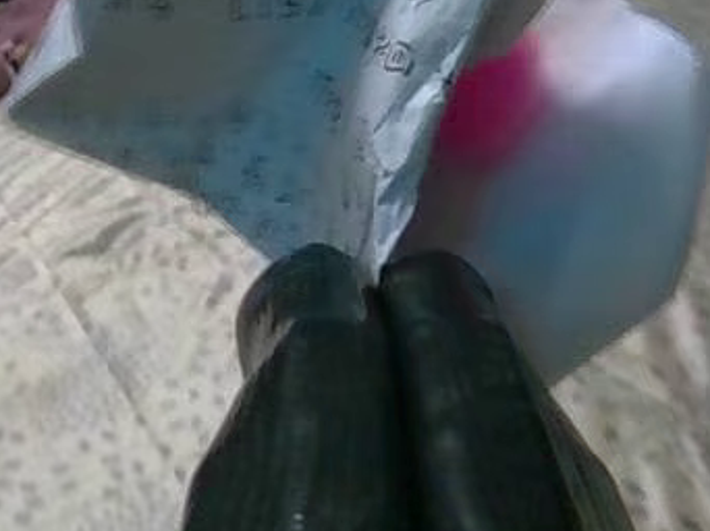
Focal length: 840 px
1. I need to know which is nearer the camera, the crumpled paper @ (x=287, y=48) or pixel (x=370, y=436).
pixel (x=370, y=436)
2. please estimate depth for pixel (x=131, y=411)
39.7 centimetres
3. Who's farther from the camera here, pixel (x=576, y=84) or pixel (x=592, y=480)?
pixel (x=576, y=84)
4. How far off is pixel (x=673, y=142) from whoever took this picture?
11.1 centimetres
5. Would pixel (x=304, y=144) be farther from the viewpoint than pixel (x=405, y=28)?
yes
6. How long would a straight line from the crumpled paper @ (x=287, y=48) to pixel (x=673, y=142) be?
5.9 centimetres
7. Checking: how far is pixel (x=370, y=436) from pixel (x=304, y=144)?
8.1 centimetres
